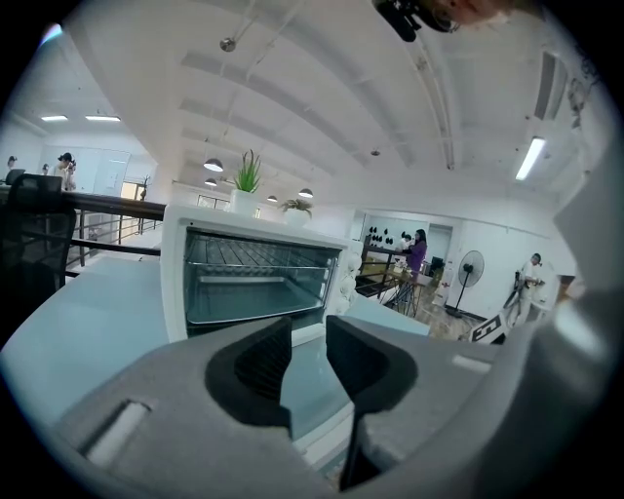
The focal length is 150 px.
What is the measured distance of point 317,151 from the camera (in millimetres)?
4032

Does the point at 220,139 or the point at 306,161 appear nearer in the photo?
the point at 220,139

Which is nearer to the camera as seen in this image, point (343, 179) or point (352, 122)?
point (352, 122)

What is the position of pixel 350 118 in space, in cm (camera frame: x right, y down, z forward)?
(86.6, -283.1, 259.0)

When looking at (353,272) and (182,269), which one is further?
(353,272)

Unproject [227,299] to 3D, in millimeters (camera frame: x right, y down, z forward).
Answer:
(-196, 126, 307)

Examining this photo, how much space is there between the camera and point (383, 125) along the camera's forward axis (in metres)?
2.42

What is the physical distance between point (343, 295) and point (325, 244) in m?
0.17

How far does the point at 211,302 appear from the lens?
0.27 metres

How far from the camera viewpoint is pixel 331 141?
3.52 metres

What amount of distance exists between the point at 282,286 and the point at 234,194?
12.68 inches

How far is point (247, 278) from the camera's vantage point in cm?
44.1

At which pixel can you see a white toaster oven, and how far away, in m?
(258, 277), 0.469 m

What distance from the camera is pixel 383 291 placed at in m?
2.53

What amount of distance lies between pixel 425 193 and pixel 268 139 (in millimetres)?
4684

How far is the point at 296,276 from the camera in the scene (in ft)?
1.56

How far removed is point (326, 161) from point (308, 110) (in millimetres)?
1983

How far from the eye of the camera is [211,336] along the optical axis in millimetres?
68
